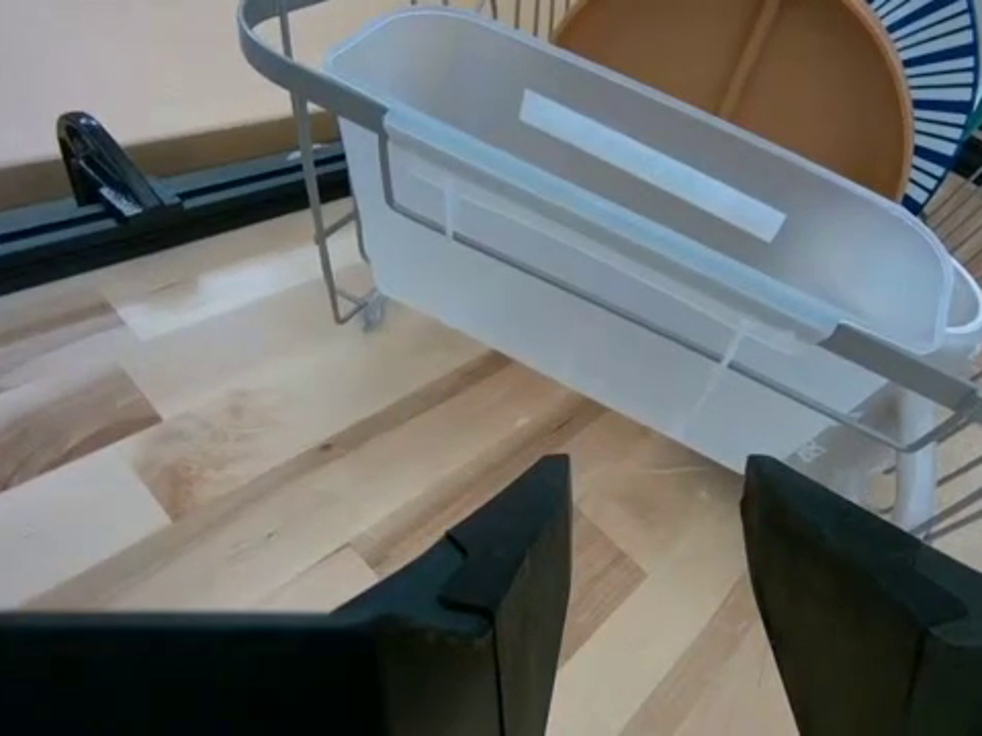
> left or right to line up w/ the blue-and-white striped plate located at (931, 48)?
right
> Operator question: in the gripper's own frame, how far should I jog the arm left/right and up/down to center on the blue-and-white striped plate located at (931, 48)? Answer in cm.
16.0 right, then 9.7 up
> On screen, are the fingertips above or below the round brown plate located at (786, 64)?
below
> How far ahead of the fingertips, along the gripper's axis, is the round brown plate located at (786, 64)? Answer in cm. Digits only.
21.5
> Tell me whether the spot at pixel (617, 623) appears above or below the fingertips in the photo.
below
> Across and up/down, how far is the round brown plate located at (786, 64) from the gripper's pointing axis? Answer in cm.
7.7 right, then 8.5 up
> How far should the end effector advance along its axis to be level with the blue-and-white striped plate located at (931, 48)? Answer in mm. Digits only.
259
